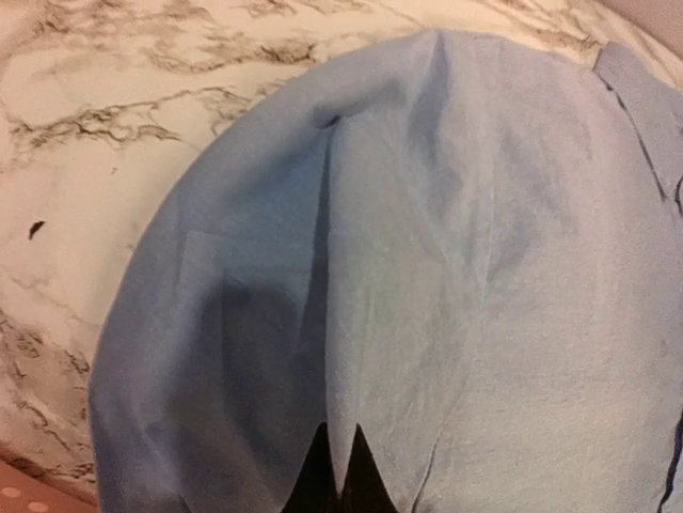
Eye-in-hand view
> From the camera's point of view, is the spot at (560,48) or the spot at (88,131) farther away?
spot at (560,48)
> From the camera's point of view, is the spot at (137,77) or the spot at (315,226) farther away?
spot at (137,77)
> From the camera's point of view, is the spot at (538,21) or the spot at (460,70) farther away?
spot at (538,21)
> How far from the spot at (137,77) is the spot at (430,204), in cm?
14.7
